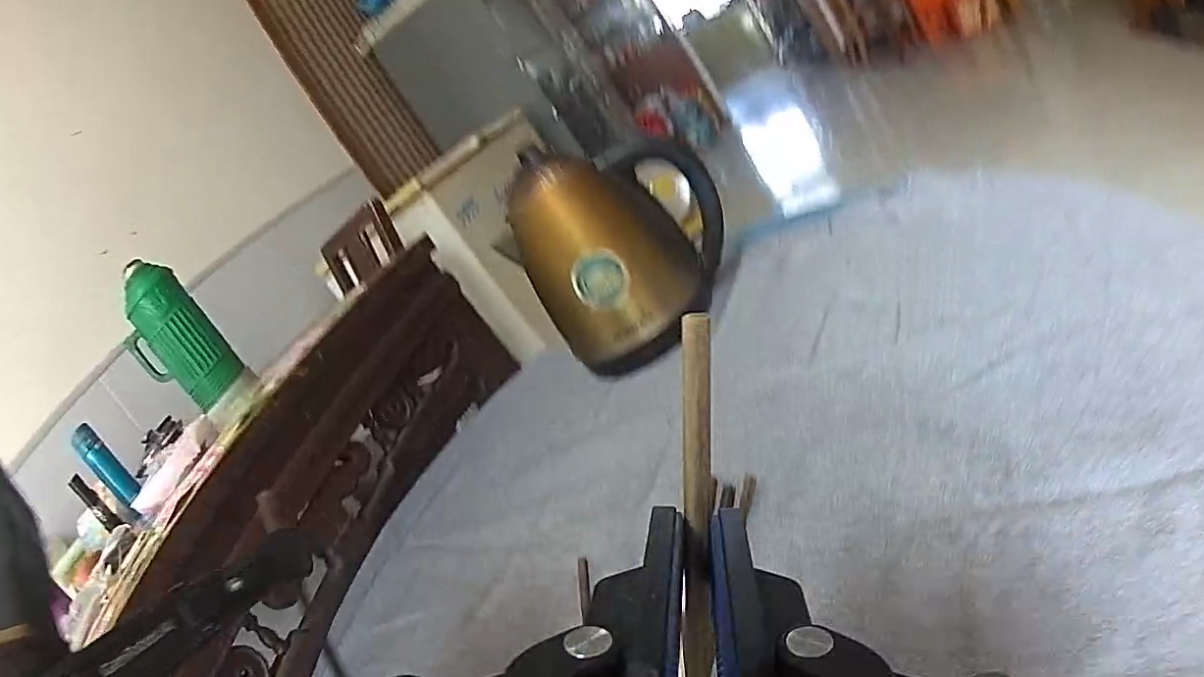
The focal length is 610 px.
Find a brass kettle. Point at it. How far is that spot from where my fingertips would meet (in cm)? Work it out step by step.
Where the fingertips would meet: at (692, 533), depth ≈ 12.9 cm
Brass kettle: at (615, 270), depth ≈ 54.7 cm
Forward = object depth − fingertip depth = 54.7 − 12.9 = 41.8 cm
Right of the fingertips ≈ -6.7 cm
Down from the fingertips ≈ -12.5 cm
Total distance = √(forward² + right² + down²) = √(41.8² + (-6.7)² + (-12.5)²) = 44.1 cm
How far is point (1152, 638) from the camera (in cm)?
17.3
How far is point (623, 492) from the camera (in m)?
0.448
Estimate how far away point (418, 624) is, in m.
0.450
